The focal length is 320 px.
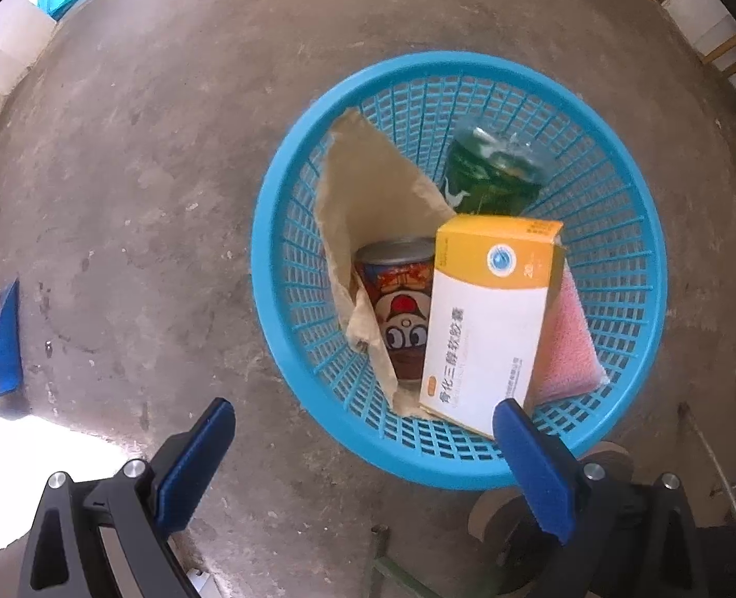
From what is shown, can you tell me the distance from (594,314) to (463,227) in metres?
0.128

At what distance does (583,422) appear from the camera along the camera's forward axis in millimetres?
148

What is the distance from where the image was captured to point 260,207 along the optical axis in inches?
5.88

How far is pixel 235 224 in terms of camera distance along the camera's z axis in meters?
0.369

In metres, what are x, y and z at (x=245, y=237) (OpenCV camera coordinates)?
(-0.149, -0.076, 0.368)

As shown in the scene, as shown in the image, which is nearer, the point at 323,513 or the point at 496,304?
the point at 496,304

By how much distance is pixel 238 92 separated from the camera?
37.3 cm

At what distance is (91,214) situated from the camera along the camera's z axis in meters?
0.376

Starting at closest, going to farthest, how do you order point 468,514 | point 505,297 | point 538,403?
point 505,297 < point 538,403 < point 468,514

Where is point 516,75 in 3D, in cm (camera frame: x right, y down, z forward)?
(9.3, -14.0, 14.8)

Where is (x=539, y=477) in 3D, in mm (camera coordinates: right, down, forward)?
(49, 49, 71)

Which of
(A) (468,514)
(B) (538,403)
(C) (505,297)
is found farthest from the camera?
(A) (468,514)

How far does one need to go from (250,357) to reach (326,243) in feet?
0.829

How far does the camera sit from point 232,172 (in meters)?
0.371

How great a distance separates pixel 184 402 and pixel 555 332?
42.7 cm

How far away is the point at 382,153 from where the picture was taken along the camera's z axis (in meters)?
0.192

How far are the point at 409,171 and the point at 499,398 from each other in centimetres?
16.0

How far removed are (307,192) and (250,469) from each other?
0.362m

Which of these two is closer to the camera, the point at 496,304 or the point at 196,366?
the point at 496,304

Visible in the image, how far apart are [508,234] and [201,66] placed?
1.797ft

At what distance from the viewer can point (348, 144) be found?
16.7cm

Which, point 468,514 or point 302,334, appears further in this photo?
point 468,514

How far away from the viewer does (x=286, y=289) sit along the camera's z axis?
0.159m
